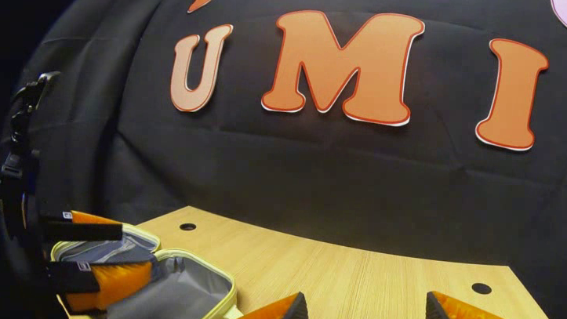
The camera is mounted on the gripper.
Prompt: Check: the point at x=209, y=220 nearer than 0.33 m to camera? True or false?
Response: false

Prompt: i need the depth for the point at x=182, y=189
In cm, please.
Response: Roughly 84.3 cm from the viewpoint.

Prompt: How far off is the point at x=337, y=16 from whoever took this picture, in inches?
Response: 20.6 in or so.

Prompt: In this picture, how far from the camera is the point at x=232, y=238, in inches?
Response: It's roughly 26.7 in from the lens.

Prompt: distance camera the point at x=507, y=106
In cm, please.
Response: I'd say 38.0 cm.

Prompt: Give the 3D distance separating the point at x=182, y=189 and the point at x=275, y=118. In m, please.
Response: About 0.460 m.

